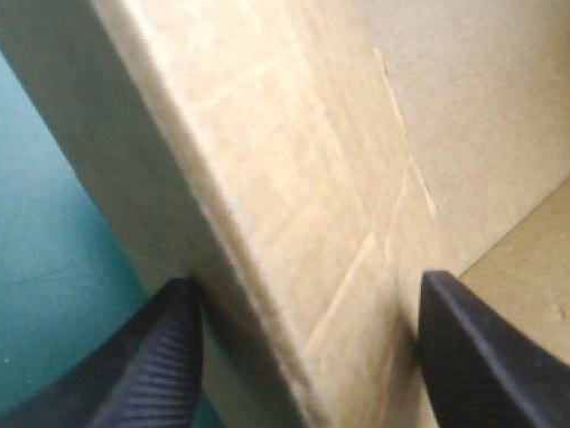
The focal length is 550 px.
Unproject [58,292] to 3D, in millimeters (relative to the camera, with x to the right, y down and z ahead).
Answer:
(-110, 38, 281)

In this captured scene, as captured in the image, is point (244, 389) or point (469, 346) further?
point (244, 389)

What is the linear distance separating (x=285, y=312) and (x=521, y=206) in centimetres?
22.2

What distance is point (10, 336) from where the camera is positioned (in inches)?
10.67

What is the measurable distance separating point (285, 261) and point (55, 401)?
0.042 m

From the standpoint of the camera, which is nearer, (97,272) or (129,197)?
(129,197)

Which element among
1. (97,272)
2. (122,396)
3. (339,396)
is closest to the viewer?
(122,396)

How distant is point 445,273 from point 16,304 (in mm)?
228

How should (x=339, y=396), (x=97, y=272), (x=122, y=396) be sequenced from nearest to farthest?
(x=122, y=396)
(x=339, y=396)
(x=97, y=272)

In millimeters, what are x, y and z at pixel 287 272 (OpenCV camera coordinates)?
(0, 11, 101)

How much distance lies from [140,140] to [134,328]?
32 millimetres

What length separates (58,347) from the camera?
277 mm

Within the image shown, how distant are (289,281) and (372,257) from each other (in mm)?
43

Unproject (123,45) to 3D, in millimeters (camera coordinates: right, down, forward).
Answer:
(-25, -26, 85)

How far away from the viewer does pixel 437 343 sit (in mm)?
106

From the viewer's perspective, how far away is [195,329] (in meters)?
0.114

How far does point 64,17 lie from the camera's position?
0.317 ft

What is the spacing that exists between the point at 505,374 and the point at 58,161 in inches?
10.36

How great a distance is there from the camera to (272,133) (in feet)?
0.356

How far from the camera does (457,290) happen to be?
4.11 inches

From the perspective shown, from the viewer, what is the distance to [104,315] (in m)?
0.286

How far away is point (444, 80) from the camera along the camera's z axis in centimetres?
25.4

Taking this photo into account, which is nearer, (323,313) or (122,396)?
(122,396)
